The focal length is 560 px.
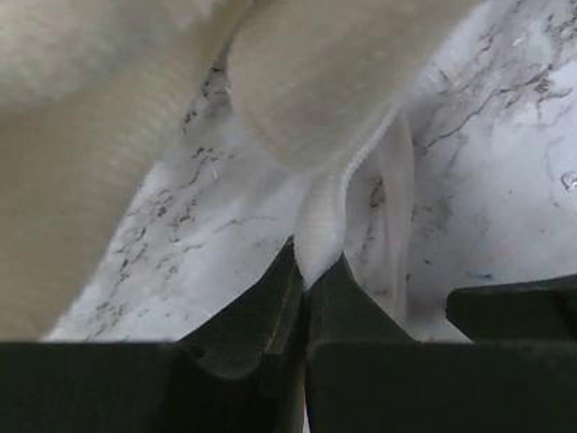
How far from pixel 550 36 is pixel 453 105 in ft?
0.138

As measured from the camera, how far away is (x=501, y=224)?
0.628ft

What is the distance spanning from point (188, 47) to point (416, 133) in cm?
7.7

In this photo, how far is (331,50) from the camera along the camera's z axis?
11.1 cm

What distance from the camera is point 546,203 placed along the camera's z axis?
0.192 m

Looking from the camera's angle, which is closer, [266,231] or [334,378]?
[334,378]

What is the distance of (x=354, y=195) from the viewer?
18.1 cm

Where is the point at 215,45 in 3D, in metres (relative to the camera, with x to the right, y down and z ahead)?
(-0.021, -0.050, 0.161)

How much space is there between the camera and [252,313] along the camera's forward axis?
9.4 cm

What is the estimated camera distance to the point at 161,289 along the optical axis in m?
0.180

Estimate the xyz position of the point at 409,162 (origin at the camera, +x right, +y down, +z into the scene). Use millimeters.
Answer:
(40, -18, 181)

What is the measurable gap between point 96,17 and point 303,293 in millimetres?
94

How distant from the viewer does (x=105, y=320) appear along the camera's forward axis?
0.590 feet

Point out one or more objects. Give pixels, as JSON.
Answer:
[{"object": "cushion tie", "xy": [323, 215]}]

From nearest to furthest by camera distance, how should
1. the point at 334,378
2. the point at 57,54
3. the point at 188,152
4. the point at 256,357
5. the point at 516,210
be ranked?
the point at 334,378
the point at 256,357
the point at 57,54
the point at 188,152
the point at 516,210

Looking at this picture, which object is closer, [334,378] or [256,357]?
[334,378]

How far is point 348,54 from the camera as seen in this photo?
0.111 m
